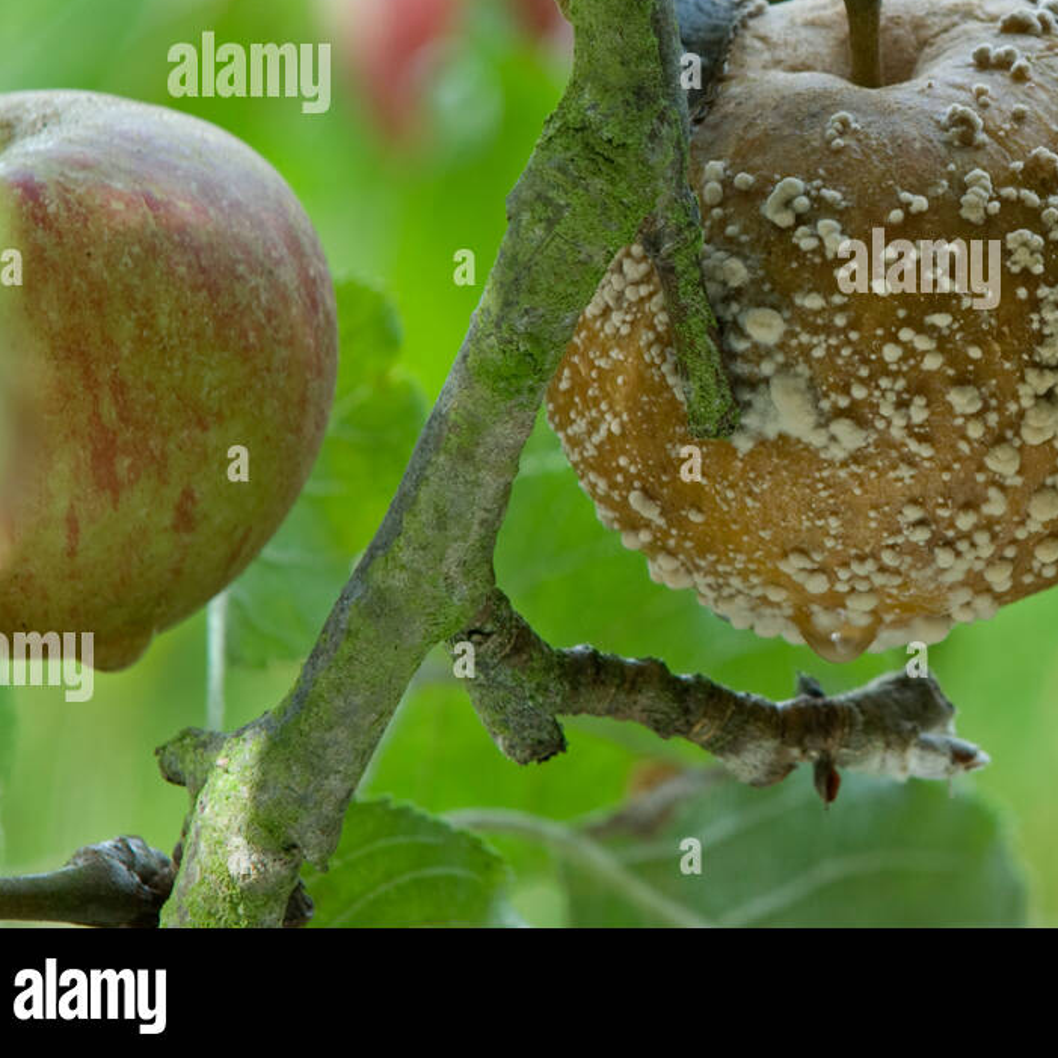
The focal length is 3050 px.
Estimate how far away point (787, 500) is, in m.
0.248
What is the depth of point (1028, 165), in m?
0.250
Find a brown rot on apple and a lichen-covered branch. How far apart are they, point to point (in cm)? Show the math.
Brown rot on apple: at (930, 319), depth ≈ 24.6 cm
Lichen-covered branch: at (705, 711), depth ≈ 25.5 cm
Offset in the image plane ≈ 3.8 cm
Depth offset = 25.5 - 24.6 = 0.9 cm
Straight-line distance = √(offset in the image plane² + depth offset²) = √(3.8² + 0.9²) = 3.9 cm
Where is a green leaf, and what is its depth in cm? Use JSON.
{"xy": [799, 862], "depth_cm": 33.9}
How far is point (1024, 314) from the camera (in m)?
0.247
